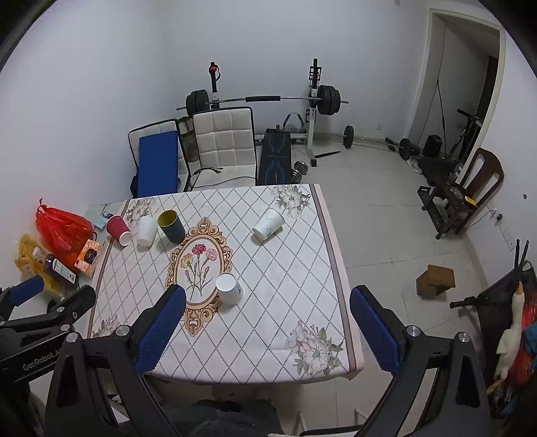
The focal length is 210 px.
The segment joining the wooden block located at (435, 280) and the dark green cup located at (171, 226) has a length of 65.1 inches.
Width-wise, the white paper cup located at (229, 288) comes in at 2.5 inches.
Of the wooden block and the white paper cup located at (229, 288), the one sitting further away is the wooden block.
